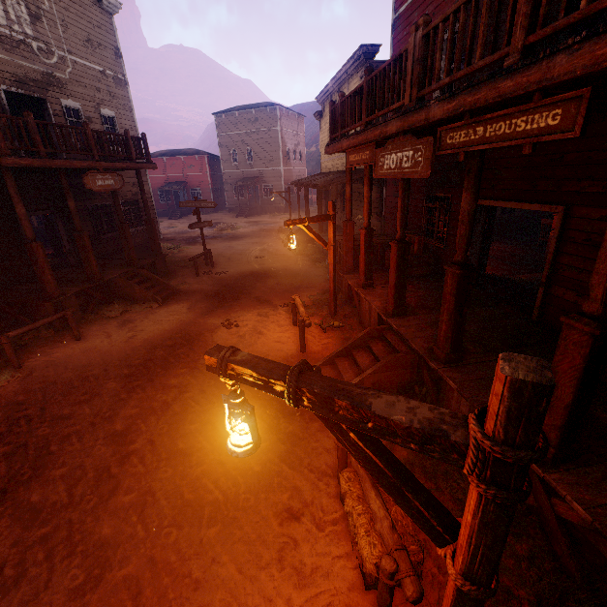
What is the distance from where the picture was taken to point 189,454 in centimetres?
499

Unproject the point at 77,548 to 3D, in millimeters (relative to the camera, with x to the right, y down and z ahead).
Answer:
(-2728, 2959, 3744)

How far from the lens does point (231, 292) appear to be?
12074mm

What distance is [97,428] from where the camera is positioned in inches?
222

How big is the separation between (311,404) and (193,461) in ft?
13.9

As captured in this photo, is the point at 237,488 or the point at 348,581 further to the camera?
the point at 237,488

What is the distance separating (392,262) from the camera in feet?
22.2

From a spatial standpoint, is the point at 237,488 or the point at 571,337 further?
the point at 237,488

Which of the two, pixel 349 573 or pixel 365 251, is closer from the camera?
pixel 349 573

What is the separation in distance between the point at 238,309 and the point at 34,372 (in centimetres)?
544

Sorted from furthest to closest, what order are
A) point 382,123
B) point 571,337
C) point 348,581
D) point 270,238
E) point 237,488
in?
point 270,238 > point 382,123 > point 237,488 > point 348,581 > point 571,337

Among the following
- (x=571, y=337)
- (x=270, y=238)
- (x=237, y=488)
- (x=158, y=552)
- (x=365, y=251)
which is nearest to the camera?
(x=571, y=337)

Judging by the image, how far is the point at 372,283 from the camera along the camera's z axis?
886 cm

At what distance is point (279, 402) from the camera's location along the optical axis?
6.05 metres

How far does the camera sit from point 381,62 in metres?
12.3

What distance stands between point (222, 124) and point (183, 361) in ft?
119

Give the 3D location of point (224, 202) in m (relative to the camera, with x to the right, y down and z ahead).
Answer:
(-11.50, -14.57, 44.81)

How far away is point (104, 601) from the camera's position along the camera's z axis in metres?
3.27

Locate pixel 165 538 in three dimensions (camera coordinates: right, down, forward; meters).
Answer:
(-1.71, 2.90, 3.82)

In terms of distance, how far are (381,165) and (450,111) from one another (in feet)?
6.70

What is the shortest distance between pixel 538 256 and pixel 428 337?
8245mm

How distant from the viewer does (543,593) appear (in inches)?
121

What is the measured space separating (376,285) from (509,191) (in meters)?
3.85
